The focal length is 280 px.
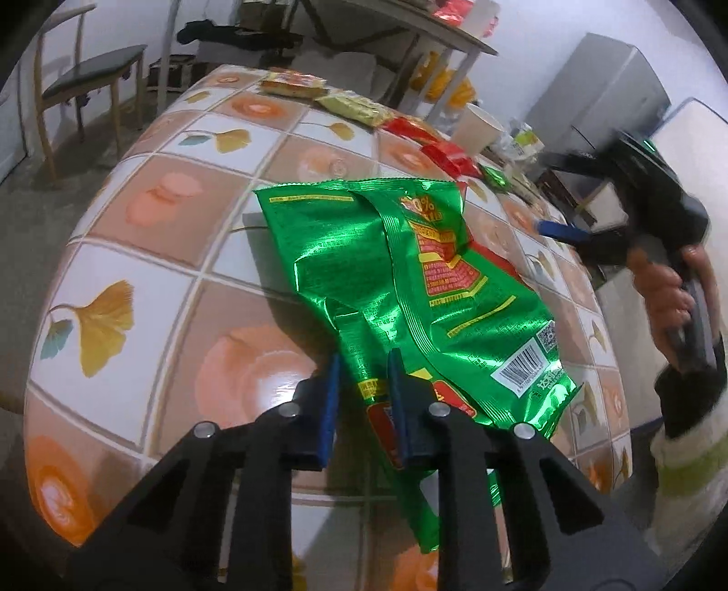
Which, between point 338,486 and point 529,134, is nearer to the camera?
point 338,486

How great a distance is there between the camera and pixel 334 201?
0.501 ft

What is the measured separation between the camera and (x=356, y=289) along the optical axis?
138mm

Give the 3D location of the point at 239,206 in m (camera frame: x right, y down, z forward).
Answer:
(-0.086, -0.057, 0.172)

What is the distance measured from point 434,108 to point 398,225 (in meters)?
0.874

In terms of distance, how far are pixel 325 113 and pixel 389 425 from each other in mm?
361

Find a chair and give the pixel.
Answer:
(91, 82)

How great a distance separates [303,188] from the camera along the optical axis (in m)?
0.158

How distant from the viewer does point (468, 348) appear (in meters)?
0.140

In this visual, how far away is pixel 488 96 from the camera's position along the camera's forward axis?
1.642 m

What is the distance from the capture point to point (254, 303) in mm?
139

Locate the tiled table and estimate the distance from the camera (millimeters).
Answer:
(150, 291), 115 millimeters

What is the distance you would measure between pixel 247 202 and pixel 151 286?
91 millimetres

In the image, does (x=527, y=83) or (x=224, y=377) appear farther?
(x=527, y=83)

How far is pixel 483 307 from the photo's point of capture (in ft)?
0.499

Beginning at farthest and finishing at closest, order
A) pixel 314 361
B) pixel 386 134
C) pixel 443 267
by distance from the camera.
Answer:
pixel 386 134
pixel 443 267
pixel 314 361

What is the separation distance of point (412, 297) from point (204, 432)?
0.118 m

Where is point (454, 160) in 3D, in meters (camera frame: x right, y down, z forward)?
(0.122, -0.177, 0.340)

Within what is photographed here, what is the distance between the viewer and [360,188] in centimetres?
17.4

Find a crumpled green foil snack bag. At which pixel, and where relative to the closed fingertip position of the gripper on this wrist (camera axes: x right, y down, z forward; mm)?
[410, 282], offset (25, -39, 21)
